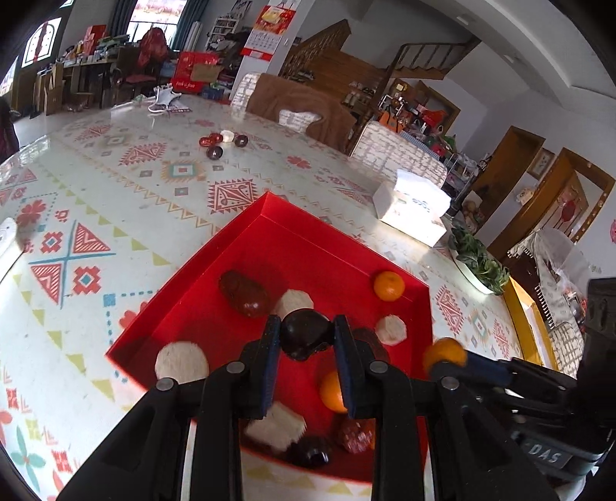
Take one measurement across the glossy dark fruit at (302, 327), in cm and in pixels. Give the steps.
True size ≈ 2.4 cm
Endpoints: (294, 310), (316, 353)
Size in pixels = √((316 − 294)² + (353 − 310)²) = 48 px
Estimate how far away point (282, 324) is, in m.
0.114
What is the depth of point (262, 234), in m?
0.264
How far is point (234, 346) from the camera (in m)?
0.168
